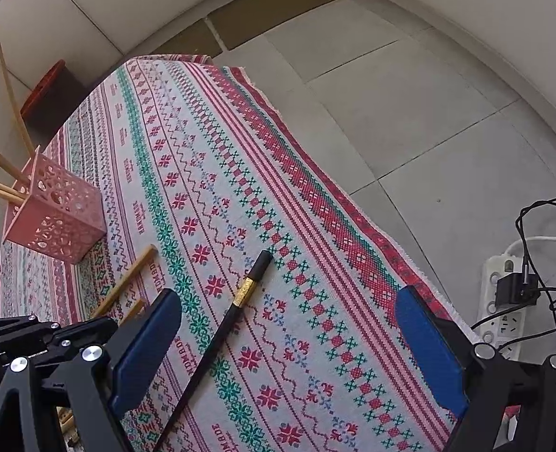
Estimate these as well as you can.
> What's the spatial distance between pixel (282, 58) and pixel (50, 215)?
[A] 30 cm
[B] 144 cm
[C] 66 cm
C
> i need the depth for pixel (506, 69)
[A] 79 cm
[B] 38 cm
B
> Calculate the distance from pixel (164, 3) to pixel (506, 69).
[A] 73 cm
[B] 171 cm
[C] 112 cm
C
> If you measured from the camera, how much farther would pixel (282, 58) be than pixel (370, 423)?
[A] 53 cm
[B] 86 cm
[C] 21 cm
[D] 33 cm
A
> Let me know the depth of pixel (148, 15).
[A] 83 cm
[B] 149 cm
A
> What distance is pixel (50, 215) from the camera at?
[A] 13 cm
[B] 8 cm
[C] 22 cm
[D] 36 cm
C
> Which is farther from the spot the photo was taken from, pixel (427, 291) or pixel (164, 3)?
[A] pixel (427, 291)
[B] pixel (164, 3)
B
